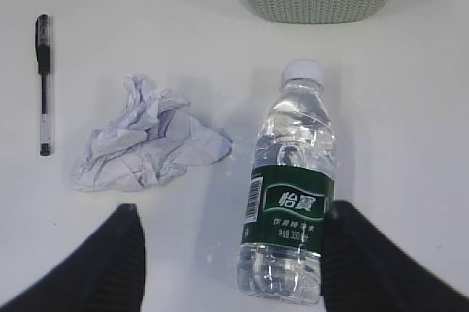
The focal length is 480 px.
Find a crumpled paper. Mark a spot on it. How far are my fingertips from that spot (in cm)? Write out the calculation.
Where the fingertips would meet: at (229, 216), depth ~ 12.1 cm
Crumpled paper: at (150, 149), depth ~ 37.6 cm
Ahead = object depth - fingertip depth = 37.6 - 12.1 = 25.5 cm
Right of the fingertips ~ -6.5 cm
Down from the fingertips ~ 0.1 cm
Straight-line distance = sqrt(ahead**2 + right**2 + down**2) = sqrt(25.5**2 + (-6.5)**2 + 0.1**2) = 26.3 cm
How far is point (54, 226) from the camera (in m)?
0.388
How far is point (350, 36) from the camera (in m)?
0.426
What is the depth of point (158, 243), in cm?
37.1
